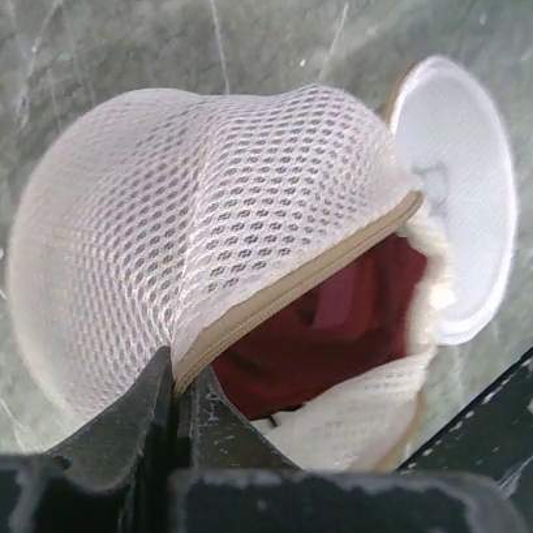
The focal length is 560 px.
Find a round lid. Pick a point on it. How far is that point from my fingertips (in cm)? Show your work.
Where the fingertips would meet: at (183, 359), depth: about 14.9 cm
Round lid: at (441, 112), depth: about 33.0 cm
Ahead = object depth - fingertip depth = 33.0 - 14.9 = 18.1 cm
Right of the fingertips: about 14.4 cm
Down from the fingertips: about -12.4 cm
Total distance = sqrt(ahead^2 + right^2 + down^2) = sqrt(18.1^2 + 14.4^2 + (-12.4)^2) = 26.2 cm
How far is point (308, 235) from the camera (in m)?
0.14
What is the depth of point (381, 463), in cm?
19.2
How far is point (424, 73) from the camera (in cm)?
32.4
